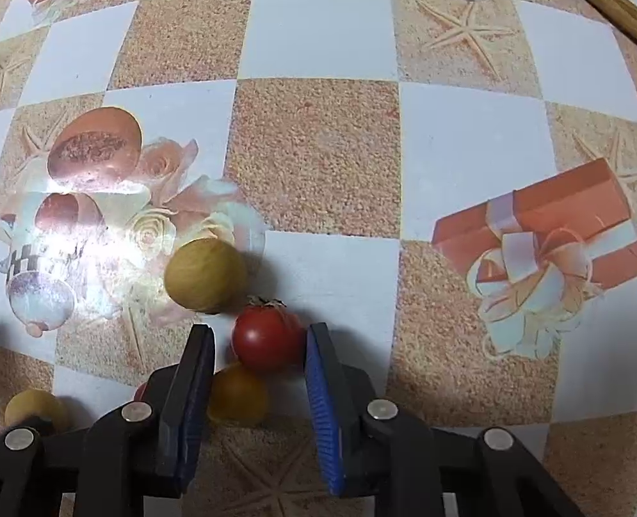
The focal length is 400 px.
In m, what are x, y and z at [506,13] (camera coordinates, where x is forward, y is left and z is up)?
(0.148, -0.096, 0.115)

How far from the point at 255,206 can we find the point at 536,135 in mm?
117

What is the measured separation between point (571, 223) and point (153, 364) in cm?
16.7

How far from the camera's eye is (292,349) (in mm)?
114

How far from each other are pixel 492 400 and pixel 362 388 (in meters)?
0.061

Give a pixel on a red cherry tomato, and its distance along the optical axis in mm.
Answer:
(267, 338), 111 mm

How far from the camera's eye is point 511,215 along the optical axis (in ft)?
0.435

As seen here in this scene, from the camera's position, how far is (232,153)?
0.470 ft

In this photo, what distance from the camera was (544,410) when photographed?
0.120 meters

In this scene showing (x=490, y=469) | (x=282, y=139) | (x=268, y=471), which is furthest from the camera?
(x=282, y=139)

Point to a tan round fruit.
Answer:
(206, 274)

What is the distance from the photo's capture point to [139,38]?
6.22 inches

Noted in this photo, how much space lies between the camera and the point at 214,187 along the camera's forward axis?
0.142m

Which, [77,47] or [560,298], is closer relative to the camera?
[560,298]

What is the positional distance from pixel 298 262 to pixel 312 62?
83mm

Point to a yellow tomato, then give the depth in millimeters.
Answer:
(238, 395), 111 millimeters

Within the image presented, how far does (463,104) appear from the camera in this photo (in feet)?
0.462

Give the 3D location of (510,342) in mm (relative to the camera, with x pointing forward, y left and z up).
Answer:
(125, -69, -30)

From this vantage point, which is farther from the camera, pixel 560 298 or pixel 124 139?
pixel 124 139

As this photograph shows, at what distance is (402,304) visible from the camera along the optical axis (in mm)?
130
